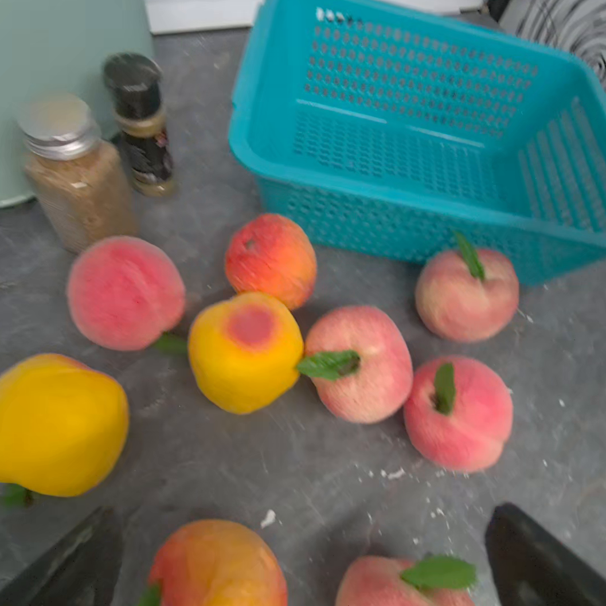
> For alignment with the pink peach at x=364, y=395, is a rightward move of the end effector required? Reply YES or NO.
YES.
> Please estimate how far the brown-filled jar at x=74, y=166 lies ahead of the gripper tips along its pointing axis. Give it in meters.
About 0.196 m.
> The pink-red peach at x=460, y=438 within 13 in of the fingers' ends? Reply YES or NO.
YES.
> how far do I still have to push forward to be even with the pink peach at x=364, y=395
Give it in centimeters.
About 13.5 cm.
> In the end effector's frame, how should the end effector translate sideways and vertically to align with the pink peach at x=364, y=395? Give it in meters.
0.041 m to the right, 0.075 m down.
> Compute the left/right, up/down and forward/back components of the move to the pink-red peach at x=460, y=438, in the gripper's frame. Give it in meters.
0.102 m to the right, 0.096 m down, 0.121 m forward.
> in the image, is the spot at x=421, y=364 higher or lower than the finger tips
Higher.
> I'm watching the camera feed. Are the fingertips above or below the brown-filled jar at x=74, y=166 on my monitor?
Below.
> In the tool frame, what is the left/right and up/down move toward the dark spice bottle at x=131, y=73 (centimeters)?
12.3 cm to the left, 10.1 cm up.
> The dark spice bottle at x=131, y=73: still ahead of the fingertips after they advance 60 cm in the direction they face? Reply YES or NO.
NO.
